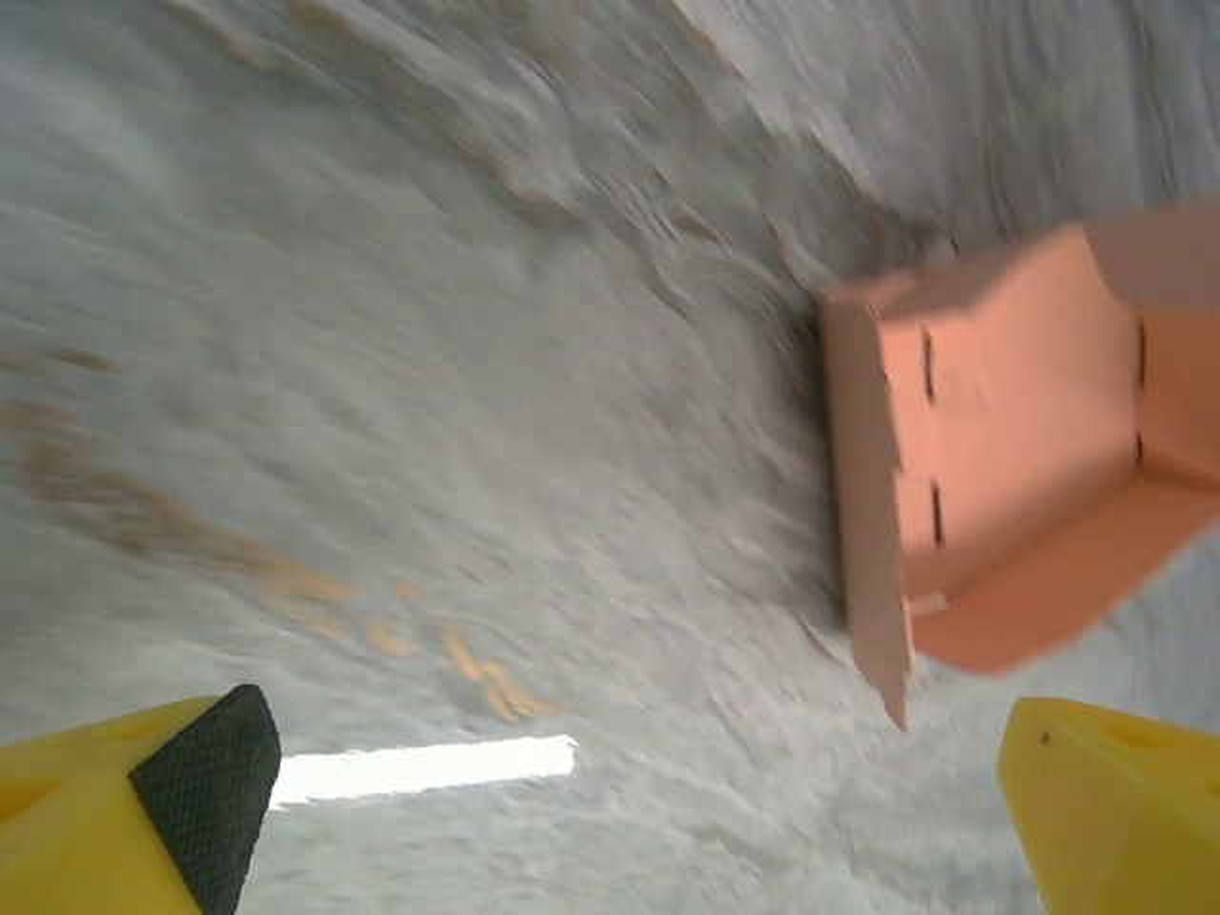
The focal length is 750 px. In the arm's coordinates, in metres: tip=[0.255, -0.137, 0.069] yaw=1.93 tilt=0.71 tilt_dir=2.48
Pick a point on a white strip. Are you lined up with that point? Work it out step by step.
White strip: at (418, 767)
Spot straight below the gripper: (447, 620)
Offset right in the image ≈ -0.006 m
Offset up in the image ≈ -0.029 m
Image right, in the arm's axes = (cos(yaw), sin(yaw)) = (cos(1.93), sin(1.93)) = (-0.352, 0.936)
Image up, in the arm's axes = (-sin(yaw), cos(yaw)) = (-0.936, -0.352)
Move = offset right * image right + offset up * image up = -0.006 * (-0.352, 0.936) + (-0.029) * (-0.936, -0.352) = (0.029, 0.005) m
Goal = tip + move = (0.255, -0.137) + (0.029, 0.005) = (0.284, -0.132) m
Distance to move = sqrt(0.029^2 + 0.005^2) = 0.029 m
Lined up (within 0.02 m)? 0.029 >= 0.02, so no
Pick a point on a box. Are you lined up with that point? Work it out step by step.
Box: at (1020, 477)
Spot straight below the gripper: (447, 620)
Offset right in the image ≈ 0.208 m
Offset up in the image ≈ 0.011 m
Image right, in the arm's axes = (cos(yaw), sin(yaw)) = (cos(1.93), sin(1.93)) = (-0.352, 0.936)
Image up, in the arm's axes = (-sin(yaw), cos(yaw)) = (-0.936, -0.352)
Move = offset right * image right + offset up * image up = 0.208 * (-0.352, 0.936) + 0.011 * (-0.936, -0.352) = (-0.084, 0.191) m
Goal = tip + move = (0.255, -0.137) + (-0.084, 0.191) = (0.171, 0.054) m
Distance to move = sqrt((-0.084)^2 + 0.191^2) = 0.209 m
Lined up (within 0.02 m)? 0.209 >= 0.02, so no
